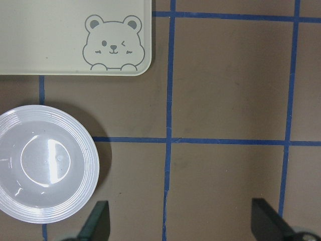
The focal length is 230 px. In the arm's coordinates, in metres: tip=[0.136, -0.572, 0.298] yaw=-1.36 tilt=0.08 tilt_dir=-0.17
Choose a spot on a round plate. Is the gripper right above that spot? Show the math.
Round plate: pixel (47, 162)
Spot straight below the gripper: (163, 143)
Error right in the picture ≈ -0.228 m
Error up in the picture ≈ -0.030 m
Picture right, in the arm's axes = (cos(yaw), sin(yaw)) = (cos(-1.36), sin(-1.36)) = (0.209, -0.978)
Picture up, in the arm's axes = (-sin(yaw), cos(yaw)) = (0.978, 0.209)
Move = error right × picture right + error up × picture up = -0.228 × (0.209, -0.978) + (-0.030) × (0.978, 0.209) = (-0.077, 0.217) m
New position = tip + move = (0.136, -0.572) + (-0.077, 0.217) = (0.059, -0.355) m
Distance to move = √((-0.077)² + 0.217²) = 0.230 m
Lined up (within 0.02 m)? 0.230 ≥ 0.02, so no
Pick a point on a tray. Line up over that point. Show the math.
Tray: pixel (50, 34)
Spot straight below the gripper: (163, 143)
Error right in the picture ≈ -0.204 m
Error up in the picture ≈ 0.210 m
Picture right, in the arm's axes = (cos(yaw), sin(yaw)) = (cos(-1.36), sin(-1.36)) = (0.209, -0.978)
Picture up, in the arm's axes = (-sin(yaw), cos(yaw)) = (0.978, 0.209)
Move = error right × picture right + error up × picture up = -0.204 × (0.209, -0.978) + 0.210 × (0.978, 0.209) = (0.163, 0.243) m
New position = tip + move = (0.136, -0.572) + (0.163, 0.243) = (0.299, -0.329) m
Distance to move = √(0.163² + 0.243²) = 0.293 m
Already lined up (within 0.02 m)? 0.293 ≥ 0.02, so no
